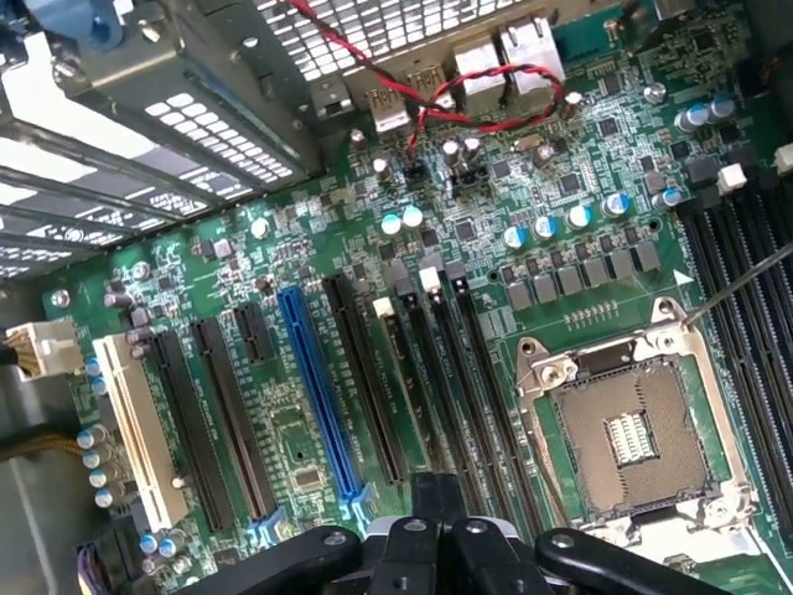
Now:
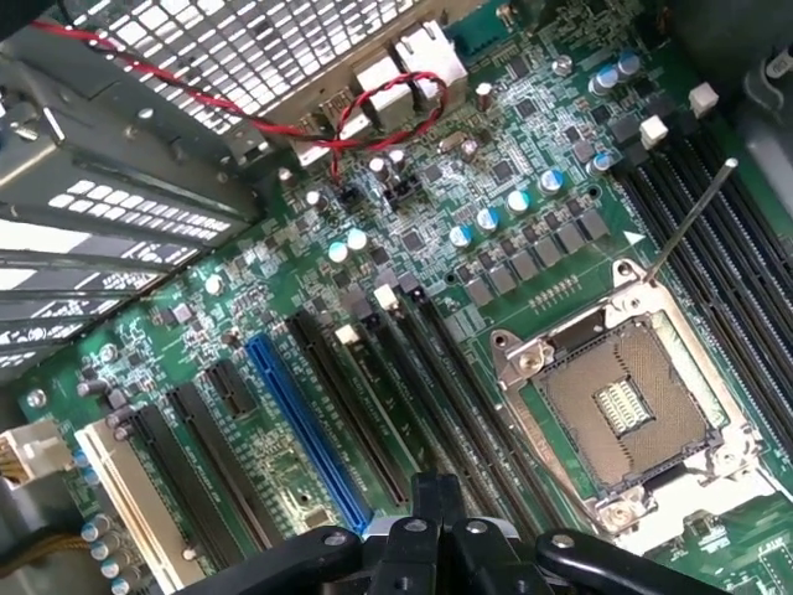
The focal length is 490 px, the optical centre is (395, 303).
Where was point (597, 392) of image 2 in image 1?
[609, 419]
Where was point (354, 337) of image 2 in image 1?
[390, 311]
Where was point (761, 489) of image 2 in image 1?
[746, 547]
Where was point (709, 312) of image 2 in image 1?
[738, 368]
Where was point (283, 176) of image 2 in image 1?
[355, 137]
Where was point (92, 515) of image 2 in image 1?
[90, 423]
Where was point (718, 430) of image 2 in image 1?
[717, 483]
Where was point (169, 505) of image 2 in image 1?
[167, 431]
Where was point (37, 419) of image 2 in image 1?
[57, 318]
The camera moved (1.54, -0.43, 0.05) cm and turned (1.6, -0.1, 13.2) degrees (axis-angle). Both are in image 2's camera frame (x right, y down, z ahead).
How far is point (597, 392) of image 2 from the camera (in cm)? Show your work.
In image 1: (609, 419)
Lens distortion: small
Without the rotation = (609, 419) rotated by (-1.6, 0.1, -13.2) degrees = (634, 381)
Shift in x = 634 - 597 = 37 px
Pixels from centre = 634 - 395 = 239 px
Depth = (focal length * move right - pixels from centre * move ahead) / shift = (490 * 1.54 - 239 * 0.05) / 37 = (754.6 - 11.95) / 37 = 742.65 / 37 = 20.1 cm
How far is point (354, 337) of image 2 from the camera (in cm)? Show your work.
In image 1: (390, 311)
Lens distortion: small
Without the rotation = (390, 311) rotated by (-1.6, 0.1, -13.2) degrees = (394, 325)
Shift in x = 394 - 354 = 40 px
Pixels from centre = 394 - 395 = -1 px
Depth = (focal length * move right - pixels from centre * move ahead) / shift = (490 * 1.54 - (-1) * 0.05) / 40 = (754.6 - (-0.05)) / 40 = 754.65 / 40 = 18.9 cm
